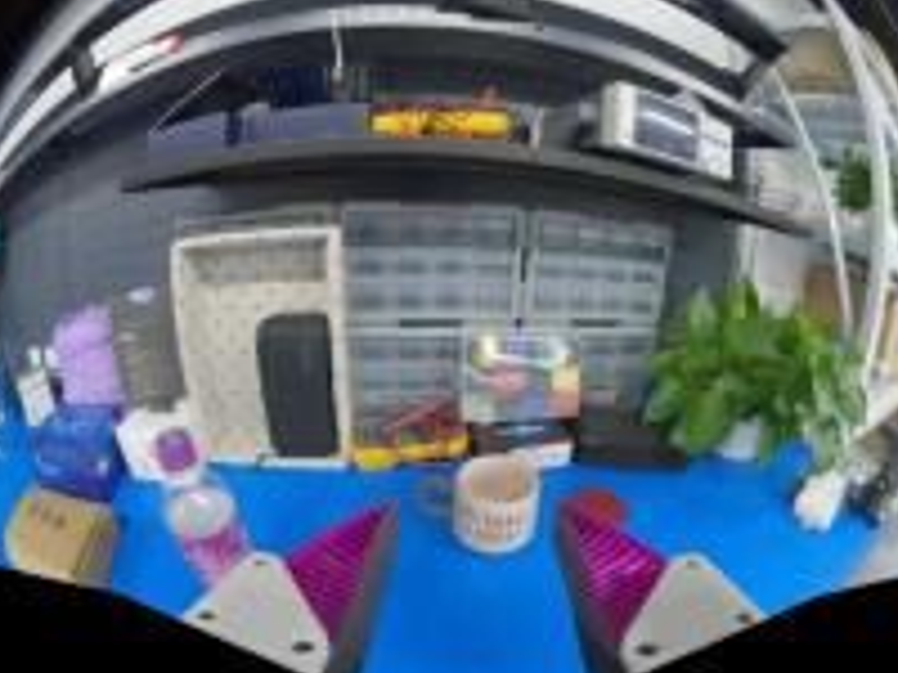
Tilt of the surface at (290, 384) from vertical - 2 degrees
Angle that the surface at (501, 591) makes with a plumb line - 90 degrees
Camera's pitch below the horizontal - 18 degrees
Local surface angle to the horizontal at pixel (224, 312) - 90 degrees
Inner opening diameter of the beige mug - 9 centimeters
